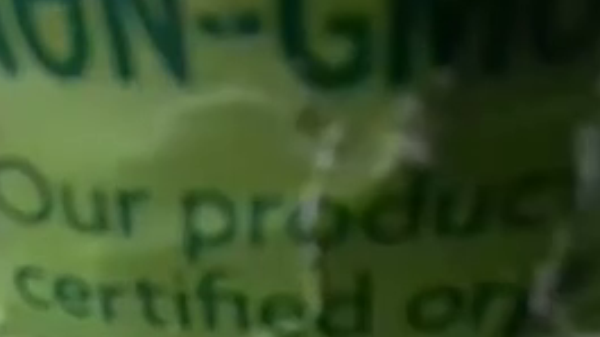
does the blurred green printed cereal box seen at (304, 173) exceed 3 centimeters in distance from the camera
Answer yes or no.
yes
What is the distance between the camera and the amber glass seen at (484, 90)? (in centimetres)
not found
Roughly how far is pixel (519, 152) from pixel (422, 166) in the actual scene? (in centimetres)
around 0.6 centimeters
